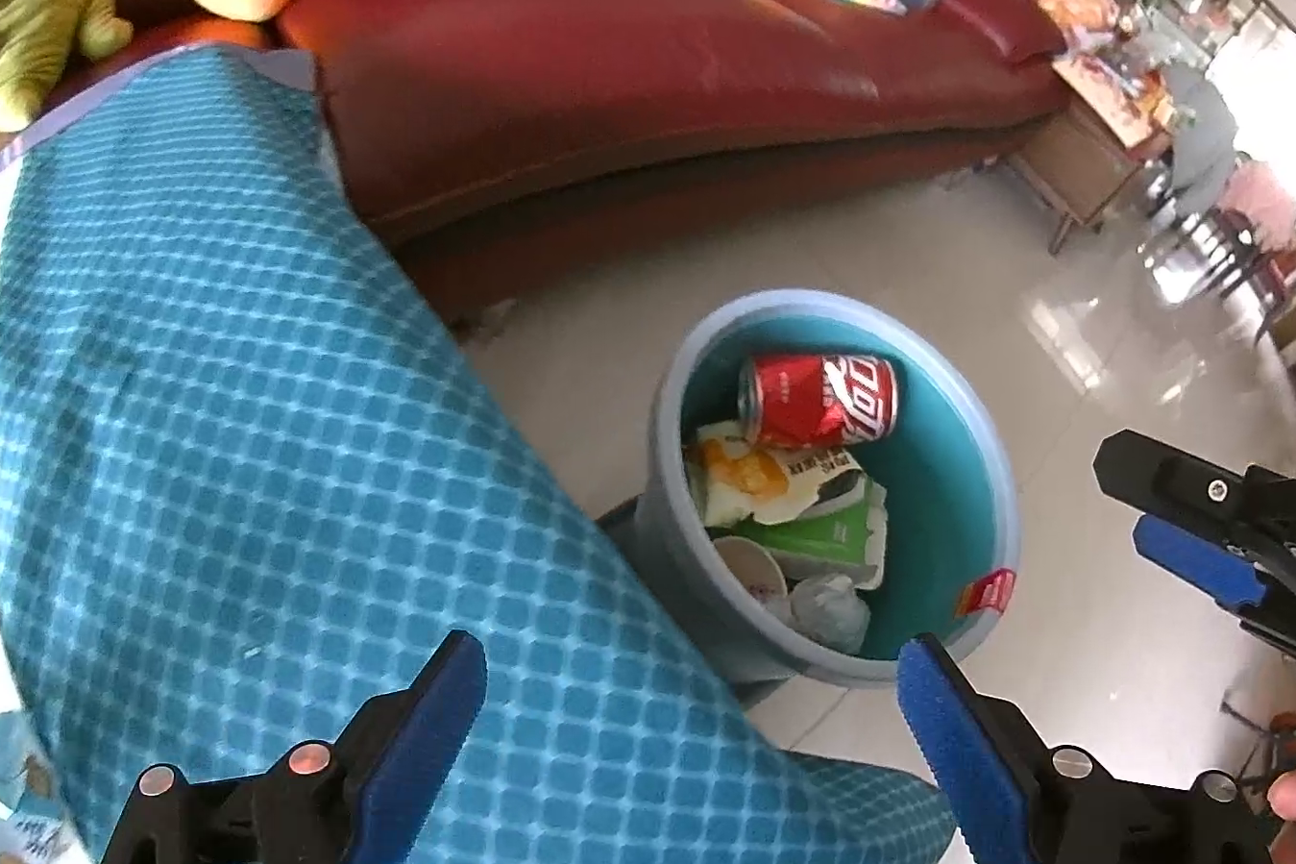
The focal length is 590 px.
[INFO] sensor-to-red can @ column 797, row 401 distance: 0.348 metres
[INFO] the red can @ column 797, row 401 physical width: 0.056 metres
